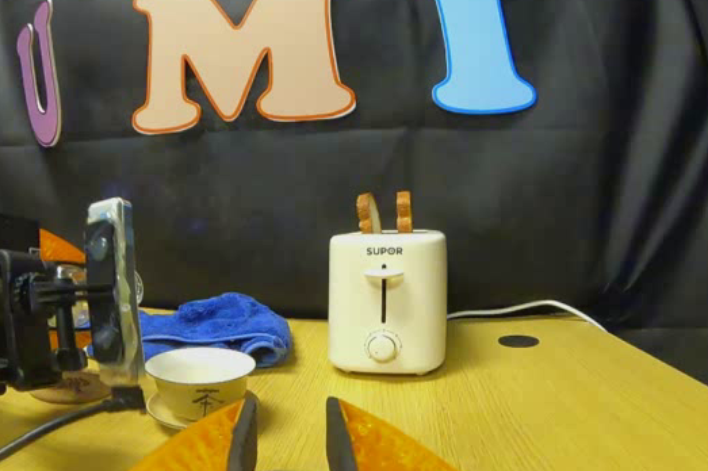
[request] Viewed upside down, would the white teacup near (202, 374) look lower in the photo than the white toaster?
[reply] No.
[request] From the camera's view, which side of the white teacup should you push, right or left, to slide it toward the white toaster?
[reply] Left.
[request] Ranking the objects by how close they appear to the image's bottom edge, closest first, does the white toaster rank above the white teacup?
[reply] No.
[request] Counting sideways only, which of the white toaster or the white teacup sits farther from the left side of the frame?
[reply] The white toaster.
